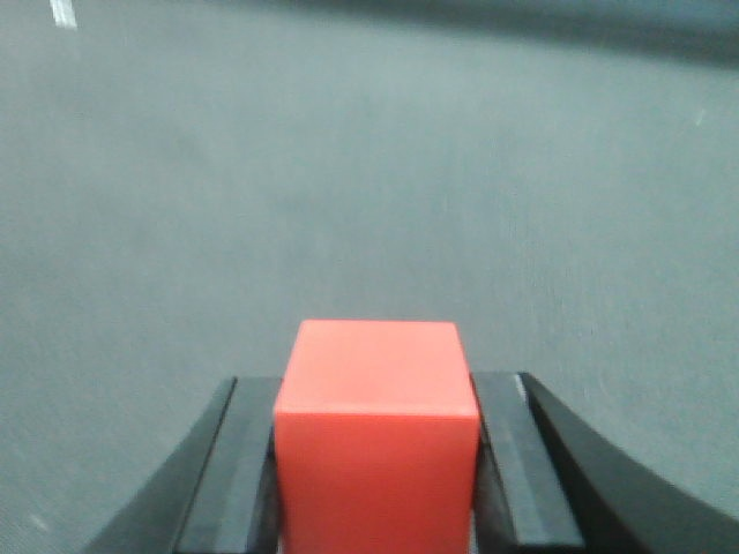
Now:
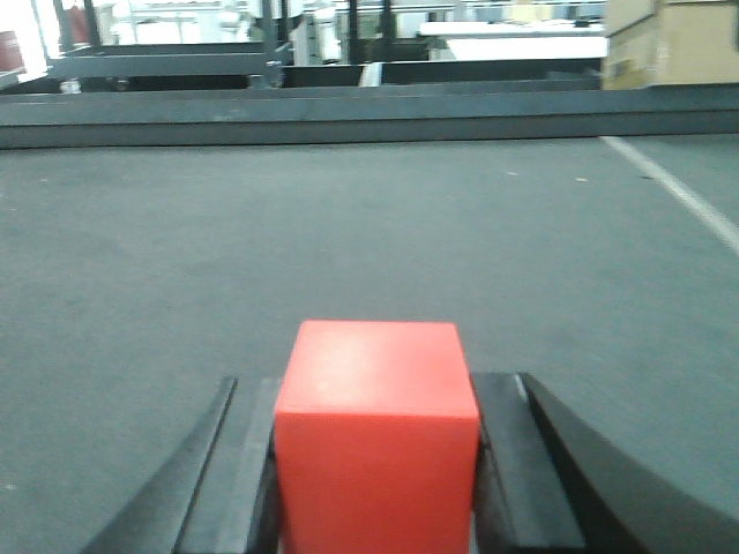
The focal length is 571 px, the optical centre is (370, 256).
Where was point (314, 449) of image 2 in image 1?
moved
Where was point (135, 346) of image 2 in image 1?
[207, 314]
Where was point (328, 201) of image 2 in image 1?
[458, 122]
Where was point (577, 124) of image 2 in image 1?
out of view
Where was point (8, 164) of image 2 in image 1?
[91, 11]
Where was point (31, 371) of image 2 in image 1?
[81, 329]
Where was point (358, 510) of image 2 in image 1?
moved
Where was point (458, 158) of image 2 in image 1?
[633, 78]
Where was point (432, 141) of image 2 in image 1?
[598, 45]
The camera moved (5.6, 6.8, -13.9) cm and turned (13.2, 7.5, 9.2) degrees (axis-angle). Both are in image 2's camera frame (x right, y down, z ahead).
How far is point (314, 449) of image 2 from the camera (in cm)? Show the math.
Match in image 1: it moved, so can't triangulate
Depth ≈ 9.4 cm
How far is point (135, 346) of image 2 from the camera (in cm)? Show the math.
Match in image 1: (207, 314)
Lens distortion: small
With the camera's turn undone = (207, 314) rotated by (-13.2, -7.5, -9.2) degrees = (134, 494)
Parallax in y = 494 − 346 = 148 px
Pixels from centre = 494 − 256 = 238 px
Depth = (focal length × move down − pixels from centre × move ahead) / parallax = (571 × 6.8 − 238 × (-13.9)) / 148 = (3882.8 − (-3308.2)) / 148 = 7191 / 148 = 48.6 cm
